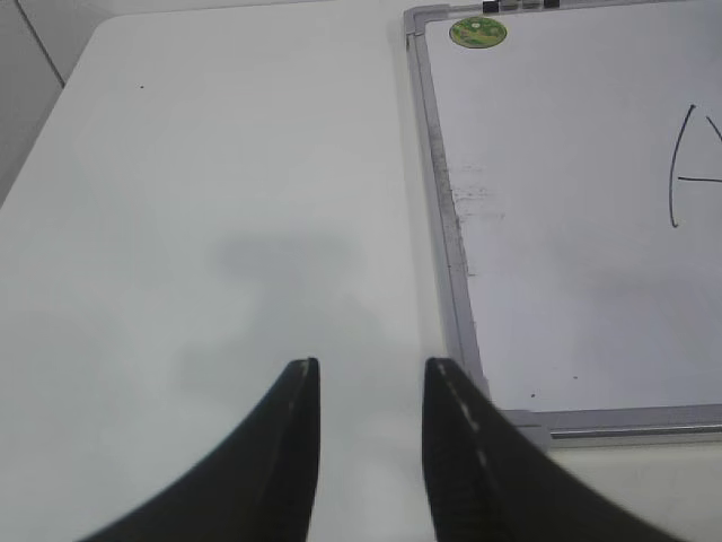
Less than 8.8 in between the lens and pixel <599, 66>? (Y/N) Answer: N
As seen in the photo, which lies farther from the camera: pixel <503, 164> or pixel <302, 33>? Answer: pixel <302, 33>
What is the distance between the camera and pixel <275, 194>? Answer: 17.1 in
What is the depth value of pixel <79, 495>? Answer: 11.9 in
What's the depth of pixel <411, 105> in this frame? Answer: 19.4 in
